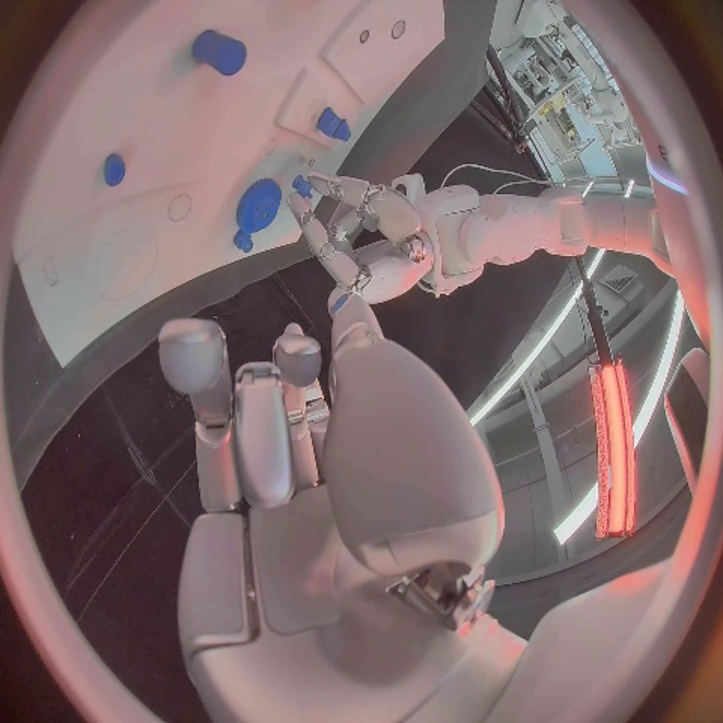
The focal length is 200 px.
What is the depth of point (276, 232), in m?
0.30
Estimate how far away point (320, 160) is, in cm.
23.4
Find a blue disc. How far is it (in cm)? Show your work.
Pixel: (258, 201)
Opposite edges: (245, 232), (272, 179)
Apparent size = sqrt((272 - 245)**2 + (232 - 179)**2) = 59 px
Physical size ~ 5.9 cm
Depth = focal length * physical size / apparent size = 200 * 5.9 / 59 = 20.0 cm
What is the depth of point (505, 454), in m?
2.06
